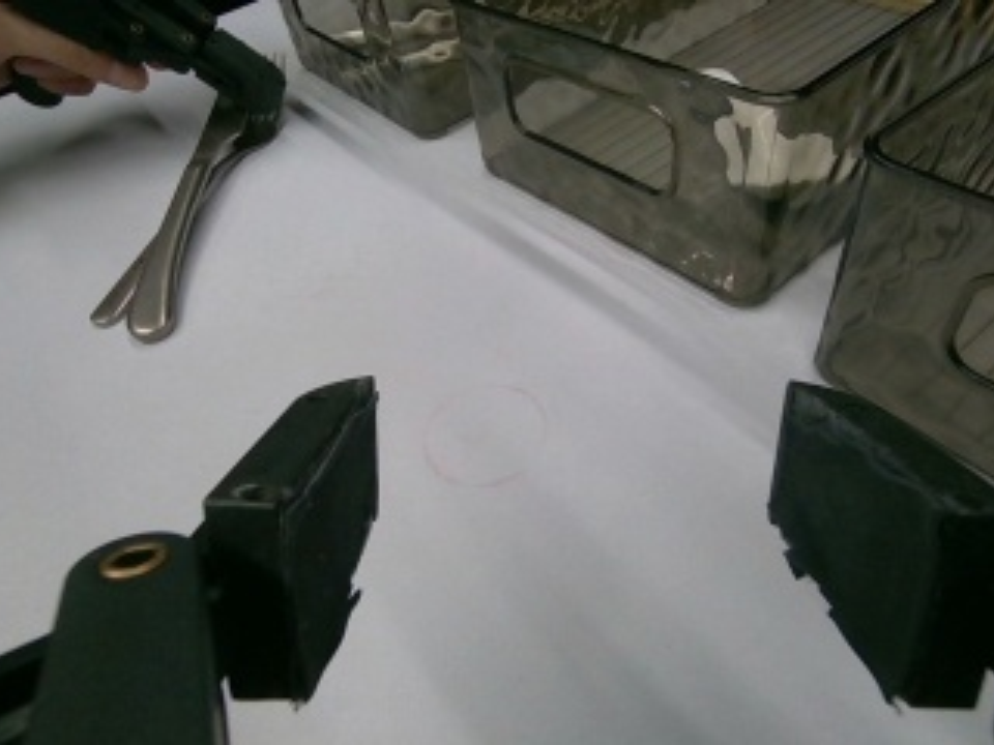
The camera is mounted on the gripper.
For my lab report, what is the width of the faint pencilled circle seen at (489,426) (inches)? 1.5 inches
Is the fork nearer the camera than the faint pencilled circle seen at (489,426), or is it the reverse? the faint pencilled circle
